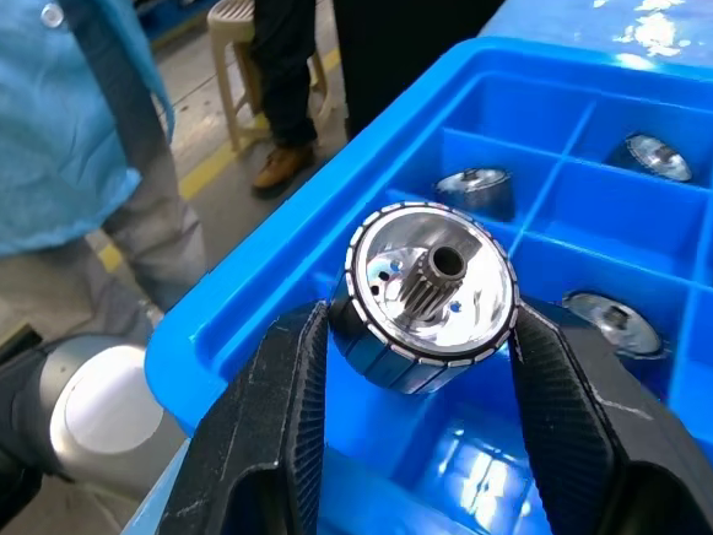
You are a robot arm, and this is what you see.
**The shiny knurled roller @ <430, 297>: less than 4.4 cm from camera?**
no

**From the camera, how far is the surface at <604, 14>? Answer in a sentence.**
From the lens, the surface at <604, 14> is about 40.1 cm away.

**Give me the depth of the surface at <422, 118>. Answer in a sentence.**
The camera sees the surface at <422, 118> at a depth of 20.7 cm.

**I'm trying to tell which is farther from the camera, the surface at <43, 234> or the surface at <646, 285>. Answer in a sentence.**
Out of the surface at <43, 234> and the surface at <646, 285>, the one further from the camera is the surface at <43, 234>.

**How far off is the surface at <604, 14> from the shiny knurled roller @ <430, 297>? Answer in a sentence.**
The distance separating the shiny knurled roller @ <430, 297> and the surface at <604, 14> is roughly 43.1 cm.

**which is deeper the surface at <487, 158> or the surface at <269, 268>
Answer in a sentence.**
Between the surface at <269, 268> and the surface at <487, 158>, the one that lies farther from the camera is the surface at <487, 158>.

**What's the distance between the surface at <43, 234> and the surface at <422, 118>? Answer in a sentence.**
The Euclidean distance from the surface at <43, 234> to the surface at <422, 118> measures 54.3 cm.

